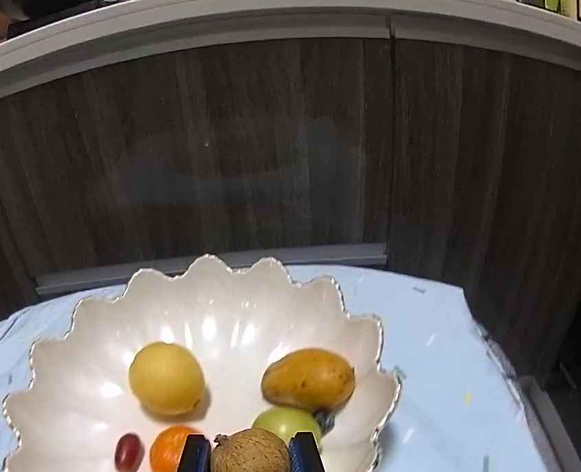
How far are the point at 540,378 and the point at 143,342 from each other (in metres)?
0.84

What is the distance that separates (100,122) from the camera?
20.71 inches

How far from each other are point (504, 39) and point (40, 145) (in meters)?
0.67

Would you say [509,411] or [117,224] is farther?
[117,224]

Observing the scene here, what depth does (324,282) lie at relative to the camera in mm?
356

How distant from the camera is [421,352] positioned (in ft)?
1.19

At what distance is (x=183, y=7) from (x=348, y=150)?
28.6 centimetres

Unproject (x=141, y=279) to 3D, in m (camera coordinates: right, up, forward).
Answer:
(-0.139, -0.038, 0.381)

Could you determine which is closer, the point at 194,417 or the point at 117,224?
the point at 194,417

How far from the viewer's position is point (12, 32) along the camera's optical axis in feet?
2.04

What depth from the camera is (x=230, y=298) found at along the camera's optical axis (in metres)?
0.39

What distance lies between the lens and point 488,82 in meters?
0.53

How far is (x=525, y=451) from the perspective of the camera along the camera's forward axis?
25.3 centimetres

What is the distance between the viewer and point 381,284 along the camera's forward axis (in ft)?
1.49

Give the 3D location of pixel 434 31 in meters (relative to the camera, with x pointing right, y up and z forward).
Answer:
(0.193, 0.281, 0.499)

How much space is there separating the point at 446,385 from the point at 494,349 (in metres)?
0.08

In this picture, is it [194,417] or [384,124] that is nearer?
[194,417]
